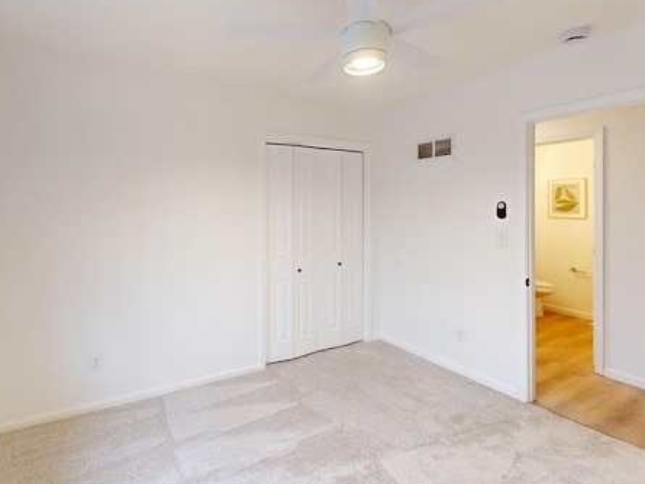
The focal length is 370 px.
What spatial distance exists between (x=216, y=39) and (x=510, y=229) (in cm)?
248

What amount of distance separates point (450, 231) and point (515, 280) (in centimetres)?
66

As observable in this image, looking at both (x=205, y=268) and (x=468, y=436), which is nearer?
(x=468, y=436)

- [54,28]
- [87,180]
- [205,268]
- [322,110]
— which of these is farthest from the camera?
[322,110]

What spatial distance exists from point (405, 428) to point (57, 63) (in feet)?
10.6

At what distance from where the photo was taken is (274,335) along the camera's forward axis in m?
3.31

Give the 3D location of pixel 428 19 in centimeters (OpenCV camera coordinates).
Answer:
(41, -89, 155)

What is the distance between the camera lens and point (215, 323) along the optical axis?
289 centimetres

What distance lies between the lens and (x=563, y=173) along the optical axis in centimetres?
539

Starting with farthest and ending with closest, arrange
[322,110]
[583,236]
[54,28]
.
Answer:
[583,236] > [322,110] > [54,28]

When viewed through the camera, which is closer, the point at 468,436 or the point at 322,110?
the point at 468,436

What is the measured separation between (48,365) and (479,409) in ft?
9.61

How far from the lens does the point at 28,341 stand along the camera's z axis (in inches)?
81.8

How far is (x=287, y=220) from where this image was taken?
3363 mm

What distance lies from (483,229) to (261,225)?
180cm

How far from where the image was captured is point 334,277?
12.3ft

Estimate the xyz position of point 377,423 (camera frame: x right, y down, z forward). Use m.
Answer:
(0.33, 1.17, 2.44)

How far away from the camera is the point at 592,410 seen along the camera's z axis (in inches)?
111

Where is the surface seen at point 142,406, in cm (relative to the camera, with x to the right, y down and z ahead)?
(-128, 116, 241)

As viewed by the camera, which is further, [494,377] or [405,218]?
[405,218]

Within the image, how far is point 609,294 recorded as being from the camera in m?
3.44

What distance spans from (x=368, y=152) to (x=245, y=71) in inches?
65.8

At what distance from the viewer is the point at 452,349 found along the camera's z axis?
3.42 metres
